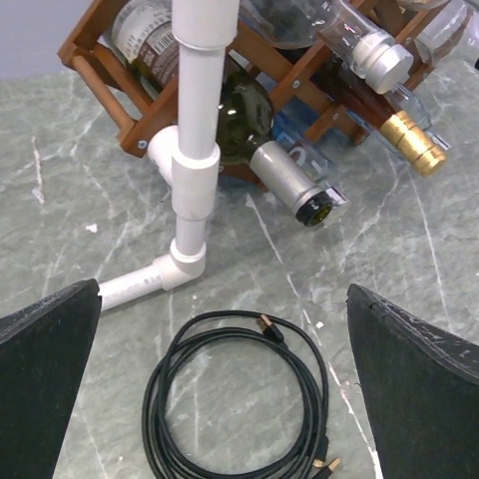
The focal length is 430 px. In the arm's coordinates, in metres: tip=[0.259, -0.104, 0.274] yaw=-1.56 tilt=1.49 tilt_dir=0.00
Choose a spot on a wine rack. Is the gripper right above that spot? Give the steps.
Wine rack: pixel (86, 55)
Spot straight below the gripper: (196, 437)
Offset right in the image: about -0.117 m
Offset up in the image: about 0.270 m
Image right, in the arm's axes = (cos(yaw), sin(yaw)) = (cos(-1.56), sin(-1.56)) = (0.011, -1.000)
Image up, in the arm's axes = (-sin(yaw), cos(yaw)) = (1.000, 0.011)
Move = offset right * image right + offset up * image up = -0.117 * (0.011, -1.000) + 0.270 * (1.000, 0.011) = (0.269, 0.120) m
Goal = tip + move = (0.259, -0.104) + (0.269, 0.120) = (0.528, 0.016) m
Distance to move = sqrt(0.269^2 + 0.120^2) = 0.295 m
Lined up (within 0.02 m)? 0.295 >= 0.02, so no
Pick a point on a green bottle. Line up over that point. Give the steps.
Green bottle: pixel (142, 39)
Spot straight below the gripper: (196, 437)
Offset right in the image: about -0.070 m
Offset up in the image: about 0.280 m
Image right, in the arm's axes = (cos(yaw), sin(yaw)) = (cos(-1.56), sin(-1.56)) = (0.011, -1.000)
Image up, in the arm's axes = (-sin(yaw), cos(yaw)) = (1.000, 0.011)
Move = offset right * image right + offset up * image up = -0.070 * (0.011, -1.000) + 0.280 * (1.000, 0.011) = (0.279, 0.073) m
Goal = tip + move = (0.259, -0.104) + (0.279, 0.073) = (0.538, -0.031) m
Distance to move = sqrt(0.279^2 + 0.073^2) = 0.288 m
Lined up to begin with (within 0.02 m)? 0.288 >= 0.02, so no
